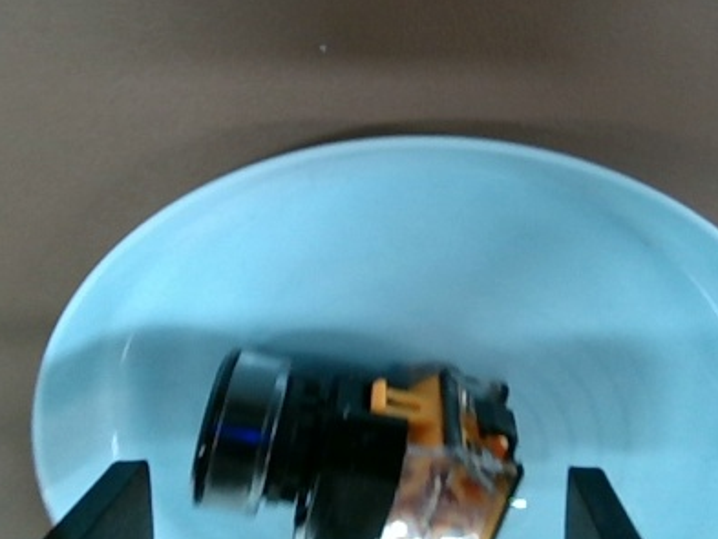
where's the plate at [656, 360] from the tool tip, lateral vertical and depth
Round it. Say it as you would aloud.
right by seven centimetres; up by three centimetres; forward by zero centimetres
